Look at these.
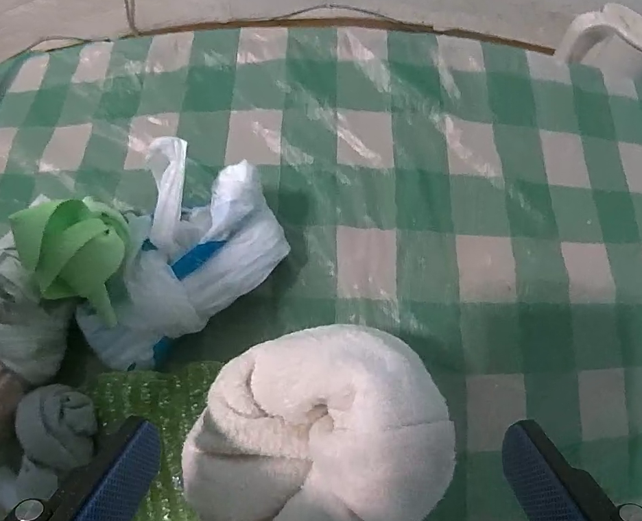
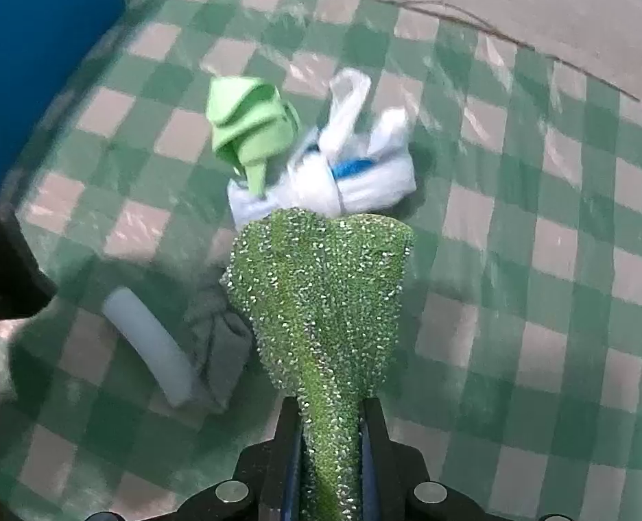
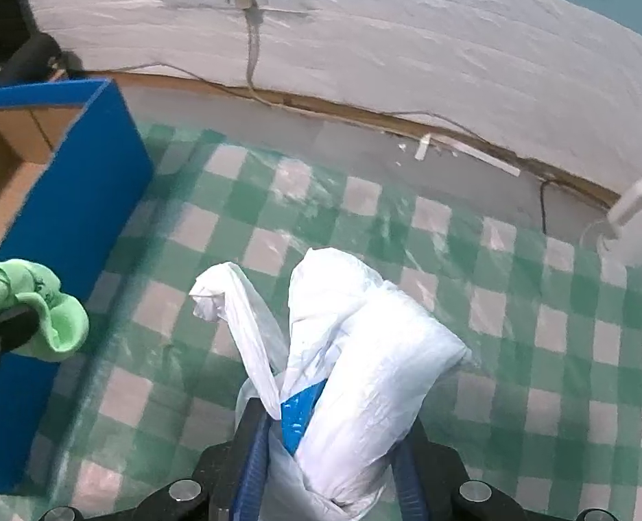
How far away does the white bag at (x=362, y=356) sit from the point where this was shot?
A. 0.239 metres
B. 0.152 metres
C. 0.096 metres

C

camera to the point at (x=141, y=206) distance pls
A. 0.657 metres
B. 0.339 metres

B

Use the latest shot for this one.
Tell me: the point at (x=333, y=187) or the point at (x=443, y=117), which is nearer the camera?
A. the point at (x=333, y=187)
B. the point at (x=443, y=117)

A

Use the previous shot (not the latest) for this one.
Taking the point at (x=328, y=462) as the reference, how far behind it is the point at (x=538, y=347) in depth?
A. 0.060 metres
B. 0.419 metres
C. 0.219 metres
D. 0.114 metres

D

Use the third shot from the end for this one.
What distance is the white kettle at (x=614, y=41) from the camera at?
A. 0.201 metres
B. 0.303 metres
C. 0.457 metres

C

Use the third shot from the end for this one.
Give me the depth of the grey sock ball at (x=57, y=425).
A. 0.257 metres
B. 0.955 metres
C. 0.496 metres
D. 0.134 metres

D

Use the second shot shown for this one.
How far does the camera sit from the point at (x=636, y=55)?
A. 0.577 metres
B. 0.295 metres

A

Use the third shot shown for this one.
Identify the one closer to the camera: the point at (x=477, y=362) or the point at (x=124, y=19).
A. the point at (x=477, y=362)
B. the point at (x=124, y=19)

A

